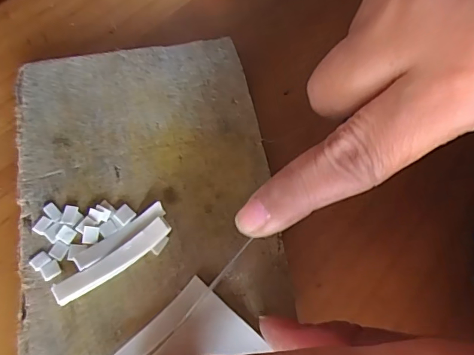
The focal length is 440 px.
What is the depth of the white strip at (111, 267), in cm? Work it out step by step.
Edge pixels: (55, 300), (169, 225)
True span ≈ 5.1 cm
Span in pixels = √((169 - 55)² + (300 - 225)²) = 136 px
Depth = focal length · true span / span in pixels = 440 · 5.1 / 136 = 16.5 cm
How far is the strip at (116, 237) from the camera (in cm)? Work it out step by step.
Edge pixels: (76, 265), (163, 208)
True span ≈ 4.0 cm
Span in pixels = √((163 - 76)² + (265 - 208)²) = 104 px
Depth = focal length · true span / span in pixels = 440 · 4.0 / 104 = 16.9 cm
